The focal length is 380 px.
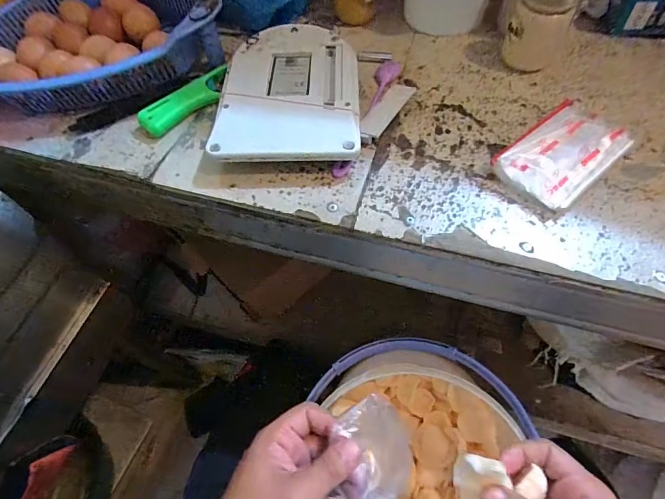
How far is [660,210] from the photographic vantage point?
0.341 meters

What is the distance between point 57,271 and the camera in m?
0.515

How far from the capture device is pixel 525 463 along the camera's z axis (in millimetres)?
282

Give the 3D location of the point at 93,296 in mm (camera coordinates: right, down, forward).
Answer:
(-365, 71, 573)

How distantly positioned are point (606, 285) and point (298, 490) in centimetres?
28.6

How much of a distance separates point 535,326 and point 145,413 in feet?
3.074

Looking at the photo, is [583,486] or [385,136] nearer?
[583,486]

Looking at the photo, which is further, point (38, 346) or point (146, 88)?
point (38, 346)

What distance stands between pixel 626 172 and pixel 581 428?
0.488 m

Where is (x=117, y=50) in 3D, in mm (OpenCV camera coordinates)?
(-248, -229, 435)

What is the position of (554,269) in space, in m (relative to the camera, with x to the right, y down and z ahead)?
(0.186, 0.017, 0.316)

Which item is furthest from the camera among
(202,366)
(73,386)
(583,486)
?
(202,366)

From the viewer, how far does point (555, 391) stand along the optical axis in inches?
24.97

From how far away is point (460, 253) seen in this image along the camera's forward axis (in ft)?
1.079

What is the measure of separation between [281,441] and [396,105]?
35.2 cm

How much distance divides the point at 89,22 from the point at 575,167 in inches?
22.73

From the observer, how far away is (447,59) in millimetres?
464

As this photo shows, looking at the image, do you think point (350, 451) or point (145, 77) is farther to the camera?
point (145, 77)

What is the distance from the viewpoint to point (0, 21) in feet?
1.468

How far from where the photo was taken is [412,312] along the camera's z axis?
0.732 meters

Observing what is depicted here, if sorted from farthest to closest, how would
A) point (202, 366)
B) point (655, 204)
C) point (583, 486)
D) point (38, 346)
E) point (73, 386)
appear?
1. point (202, 366)
2. point (73, 386)
3. point (38, 346)
4. point (655, 204)
5. point (583, 486)

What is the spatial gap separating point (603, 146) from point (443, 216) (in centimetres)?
16.7

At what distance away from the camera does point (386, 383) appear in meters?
0.512
